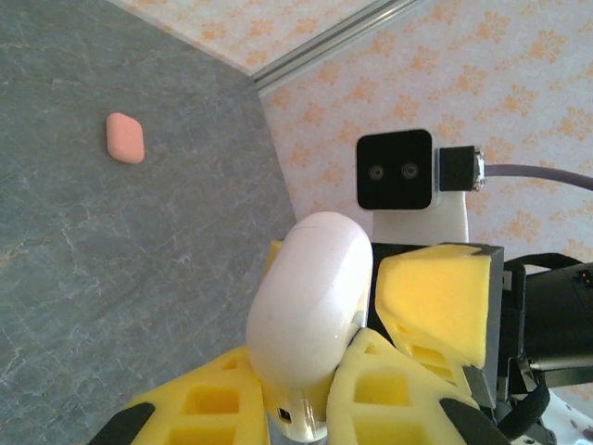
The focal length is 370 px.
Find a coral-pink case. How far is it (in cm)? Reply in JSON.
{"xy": [125, 138], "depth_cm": 42.7}
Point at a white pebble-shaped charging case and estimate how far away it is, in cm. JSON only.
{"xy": [310, 288], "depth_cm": 7.0}
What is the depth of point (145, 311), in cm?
40.2
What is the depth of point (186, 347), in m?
0.437
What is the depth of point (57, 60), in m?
0.401
